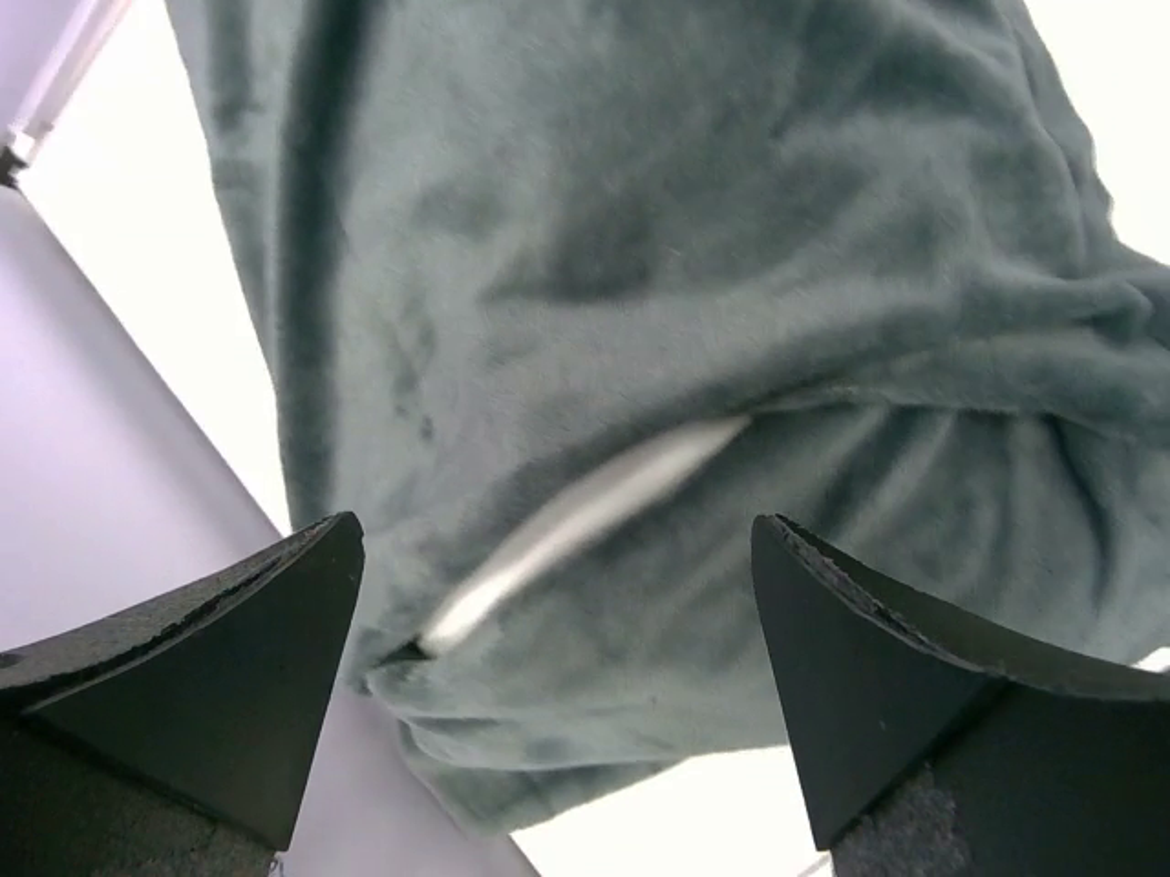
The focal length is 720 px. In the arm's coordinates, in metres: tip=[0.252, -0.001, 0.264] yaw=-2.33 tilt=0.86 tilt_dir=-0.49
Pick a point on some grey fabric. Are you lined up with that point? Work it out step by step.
Grey fabric: pixel (741, 264)
Spot straight below the gripper: (633, 490)
Error right in the image ≈ 0.029 m
Error up in the image ≈ 0.065 m
Image right, in the arm's axes = (cos(yaw), sin(yaw)) = (cos(-2.33), sin(-2.33)) = (-0.688, -0.725)
Image up, in the arm's axes = (-sin(yaw), cos(yaw)) = (0.725, -0.688)
Move = error right × image right + error up × image up = 0.029 × (-0.688, -0.725) + 0.065 × (0.725, -0.688) = (0.027, -0.066) m
New position = tip + move = (0.252, -0.001) + (0.027, -0.066) = (0.279, -0.067) m
Distance to move = √(0.027² + (-0.066)²) = 0.071 m
Lined up (within 0.02 m)? 0.071 ≥ 0.02, so no
